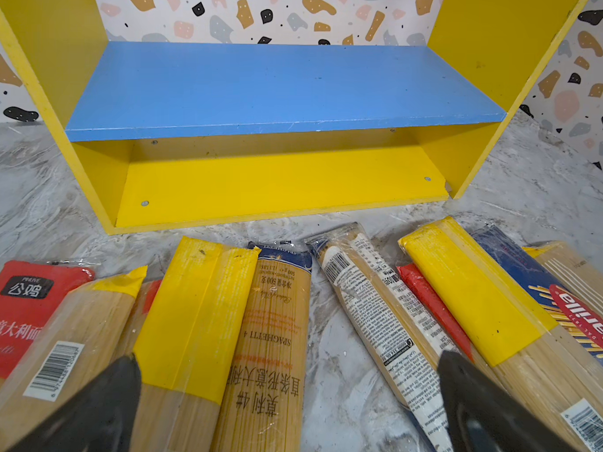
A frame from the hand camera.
To make more packing room between the gripper and the red pack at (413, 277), which direction should the red pack be pushed, as seen from the camera, left or right?
A) right
B) left
Answer: A
If the red pack were pushed to the right in the image, would it end up nearer the photo's centre?
A) no
B) yes
Answer: A
